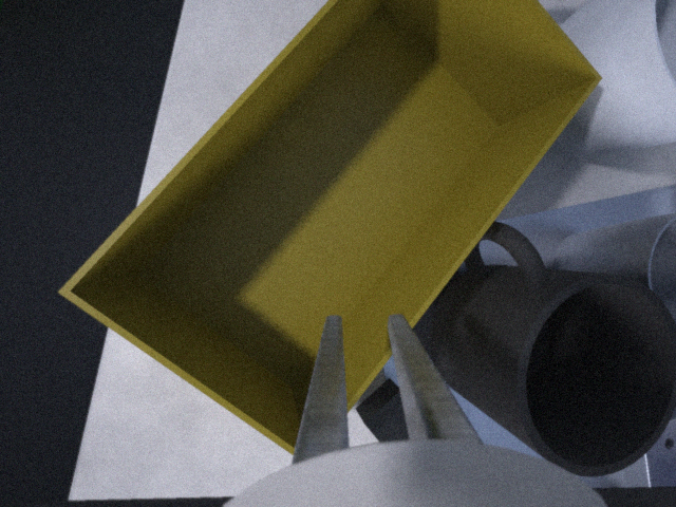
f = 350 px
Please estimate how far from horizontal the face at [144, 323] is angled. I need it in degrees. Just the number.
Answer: 90
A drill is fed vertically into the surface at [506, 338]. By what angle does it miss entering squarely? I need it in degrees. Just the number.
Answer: 90
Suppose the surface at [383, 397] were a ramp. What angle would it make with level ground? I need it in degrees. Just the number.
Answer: 89
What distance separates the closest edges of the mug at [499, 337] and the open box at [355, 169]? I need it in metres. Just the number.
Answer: 0.008
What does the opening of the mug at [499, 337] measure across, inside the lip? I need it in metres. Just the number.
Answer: 0.081
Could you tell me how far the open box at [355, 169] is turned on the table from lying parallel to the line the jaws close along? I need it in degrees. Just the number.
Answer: 49
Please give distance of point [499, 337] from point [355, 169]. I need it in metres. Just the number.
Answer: 0.117
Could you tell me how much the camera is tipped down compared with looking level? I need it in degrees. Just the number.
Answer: 77
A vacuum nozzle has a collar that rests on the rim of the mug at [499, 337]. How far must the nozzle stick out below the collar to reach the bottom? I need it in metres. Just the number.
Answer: 0.073
